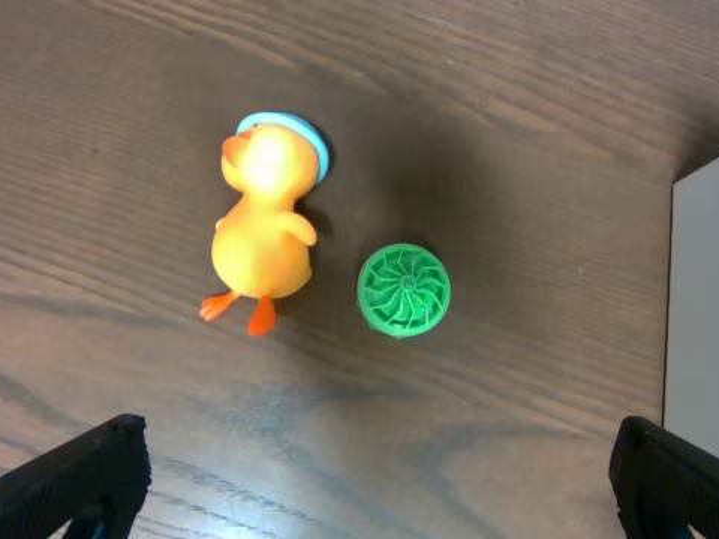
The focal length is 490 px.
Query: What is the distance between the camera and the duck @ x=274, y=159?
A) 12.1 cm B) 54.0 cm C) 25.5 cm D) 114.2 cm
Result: C) 25.5 cm
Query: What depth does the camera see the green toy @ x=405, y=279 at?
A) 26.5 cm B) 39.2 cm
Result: A) 26.5 cm
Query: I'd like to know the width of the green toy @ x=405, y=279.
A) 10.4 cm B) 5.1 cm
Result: B) 5.1 cm
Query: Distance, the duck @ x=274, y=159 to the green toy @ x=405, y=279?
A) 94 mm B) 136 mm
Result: A) 94 mm
